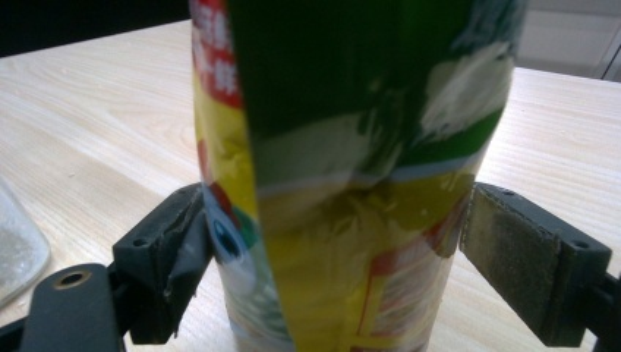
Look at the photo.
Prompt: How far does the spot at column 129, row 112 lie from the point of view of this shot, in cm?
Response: 29.7 centimeters

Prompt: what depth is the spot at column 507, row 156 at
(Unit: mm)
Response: 218 millimeters

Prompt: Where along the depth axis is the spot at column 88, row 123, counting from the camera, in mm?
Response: 280 millimeters

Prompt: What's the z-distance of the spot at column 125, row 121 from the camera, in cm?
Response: 28.3 centimeters

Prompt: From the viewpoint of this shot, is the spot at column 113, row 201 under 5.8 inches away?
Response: No

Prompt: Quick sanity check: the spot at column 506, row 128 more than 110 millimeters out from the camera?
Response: Yes

